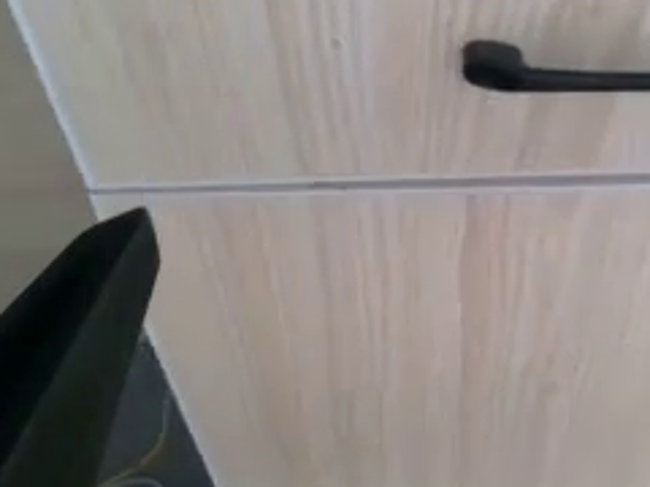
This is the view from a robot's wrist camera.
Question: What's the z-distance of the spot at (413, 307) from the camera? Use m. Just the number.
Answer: 0.495

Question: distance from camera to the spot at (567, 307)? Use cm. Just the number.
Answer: 49.4

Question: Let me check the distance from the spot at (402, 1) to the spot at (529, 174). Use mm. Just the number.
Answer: 117

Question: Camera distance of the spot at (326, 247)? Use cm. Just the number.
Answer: 45.4

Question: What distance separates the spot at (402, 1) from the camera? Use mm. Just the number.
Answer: 329

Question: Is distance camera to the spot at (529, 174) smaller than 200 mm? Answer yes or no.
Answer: No

